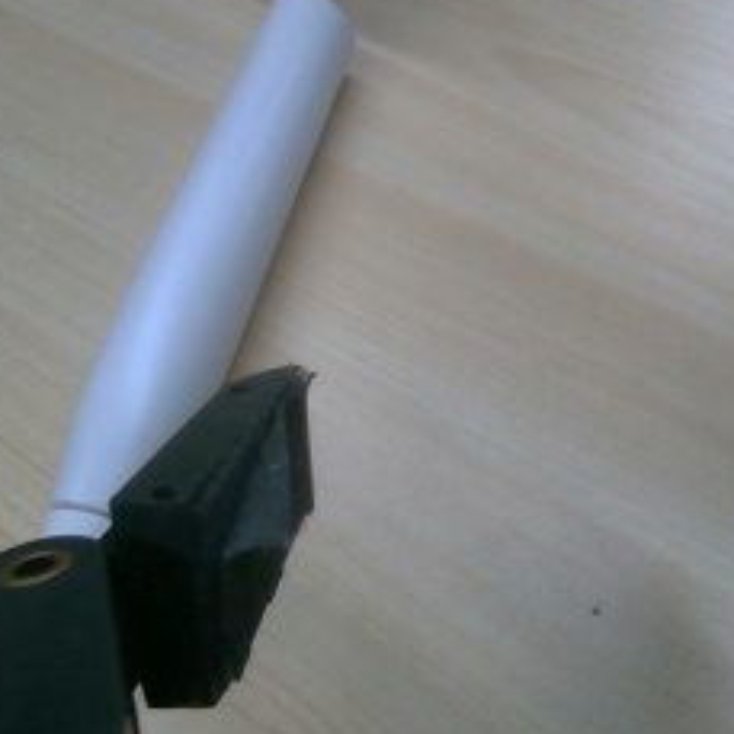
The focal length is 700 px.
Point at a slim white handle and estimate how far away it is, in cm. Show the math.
Position in the image: (177, 328)
Opposite edges: (150, 248), (250, 298)
Apparent size = sqrt((250 - 150)**2 + (298 - 248)**2) = 112 px
Physical size ~ 2.3 cm
Distance = focal length * physical size / apparent size = 700 * 2.3 / 112 = 14.4 cm
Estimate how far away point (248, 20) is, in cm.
22.7
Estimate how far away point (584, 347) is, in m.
0.160
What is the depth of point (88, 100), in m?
0.209
